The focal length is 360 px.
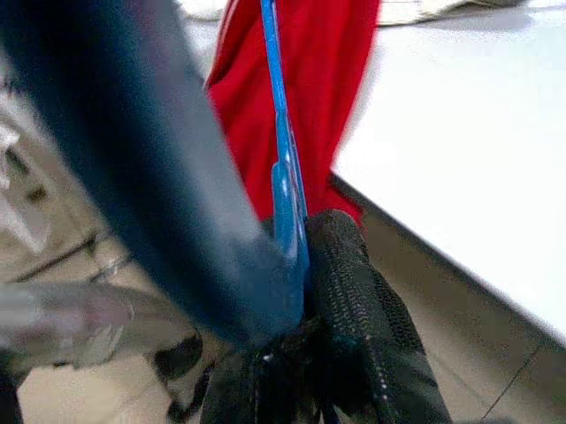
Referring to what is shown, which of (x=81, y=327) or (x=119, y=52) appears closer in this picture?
(x=119, y=52)

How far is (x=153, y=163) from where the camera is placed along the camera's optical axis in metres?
0.055

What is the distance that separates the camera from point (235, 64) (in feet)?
0.972

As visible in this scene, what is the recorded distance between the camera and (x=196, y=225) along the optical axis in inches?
2.49

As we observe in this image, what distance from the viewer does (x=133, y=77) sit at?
0.048 meters

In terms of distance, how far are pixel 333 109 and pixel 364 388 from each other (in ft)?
0.825

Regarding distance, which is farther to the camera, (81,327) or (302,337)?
(81,327)

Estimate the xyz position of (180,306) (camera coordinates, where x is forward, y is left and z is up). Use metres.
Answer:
(0.066, 0.019, -0.018)

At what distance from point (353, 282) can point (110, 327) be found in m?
0.489

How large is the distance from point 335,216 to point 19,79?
2.41 inches

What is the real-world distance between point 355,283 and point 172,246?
0.106 feet

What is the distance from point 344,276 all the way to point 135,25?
5.0cm

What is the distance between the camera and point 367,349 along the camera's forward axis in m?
0.055

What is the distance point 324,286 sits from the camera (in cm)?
6.4

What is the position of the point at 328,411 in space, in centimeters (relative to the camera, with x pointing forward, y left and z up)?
(6.2, -0.8, -3.5)

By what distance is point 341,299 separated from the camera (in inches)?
2.39

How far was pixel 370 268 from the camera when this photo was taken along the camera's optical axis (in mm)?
68

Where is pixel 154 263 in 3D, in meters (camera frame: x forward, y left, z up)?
(0.061, 0.022, -0.009)

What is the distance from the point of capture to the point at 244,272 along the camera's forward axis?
0.221 ft
